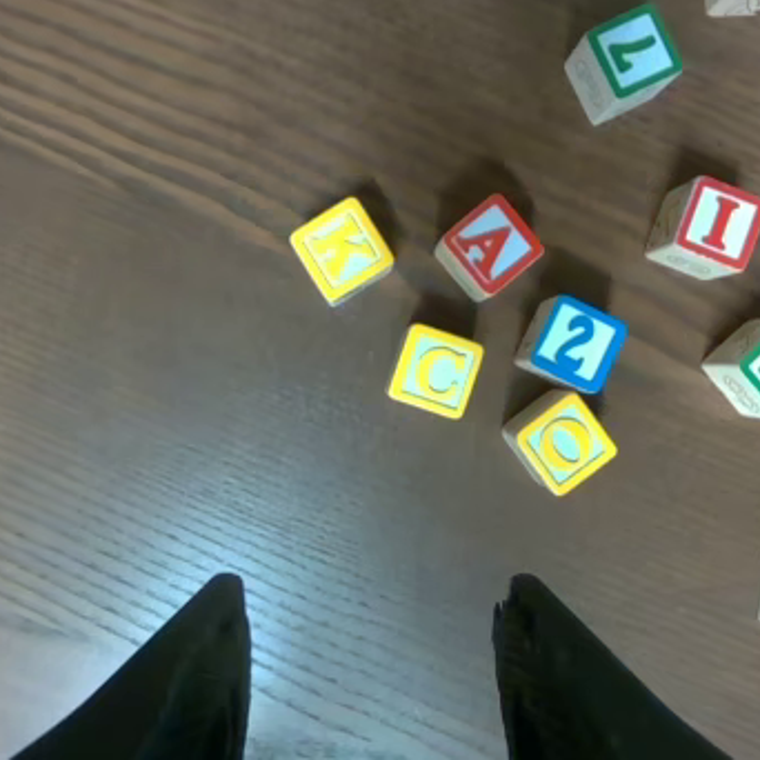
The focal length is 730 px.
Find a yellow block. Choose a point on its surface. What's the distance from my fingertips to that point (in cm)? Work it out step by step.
Where the fingertips would meet: pixel (359, 616), depth: about 9.5 cm
Yellow block: pixel (341, 245), depth: about 27.3 cm
Ahead = object depth - fingertip depth = 27.3 - 9.5 = 17.8 cm
Right of the fingertips: about -0.9 cm
Down from the fingertips: about -7.7 cm
Total distance = sqrt(ahead^2 + right^2 + down^2) = sqrt(17.8^2 + (-0.9)^2 + (-7.7)^2) = 19.4 cm
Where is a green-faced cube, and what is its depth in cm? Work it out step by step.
Pixel: (625, 63)
Edges: (602, 24), (642, 104)
Span in pixels = sqrt((642 - 602)^2 + (104 - 24)^2) = 89 px
Real span: about 3.4 cm
Distance from the camera = focal length * real span / span in pixels = 730 * 3.4 / 89 = 27.9 cm
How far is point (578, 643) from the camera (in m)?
0.07
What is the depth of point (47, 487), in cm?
30.1
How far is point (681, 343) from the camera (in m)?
0.31
